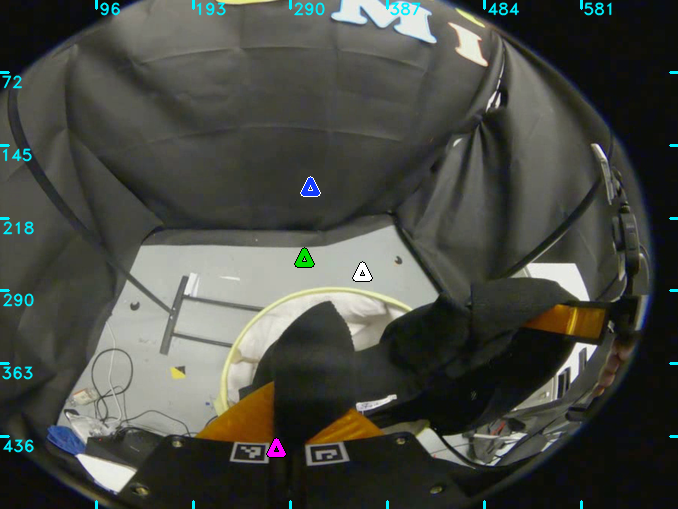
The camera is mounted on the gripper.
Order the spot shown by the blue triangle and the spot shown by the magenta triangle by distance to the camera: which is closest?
the spot shown by the magenta triangle
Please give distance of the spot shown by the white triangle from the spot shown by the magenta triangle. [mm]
approximately 954 mm
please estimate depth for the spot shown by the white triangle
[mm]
approximately 1016 mm
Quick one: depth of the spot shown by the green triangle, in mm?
approximately 1012 mm
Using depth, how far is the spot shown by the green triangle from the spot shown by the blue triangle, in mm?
approximately 339 mm
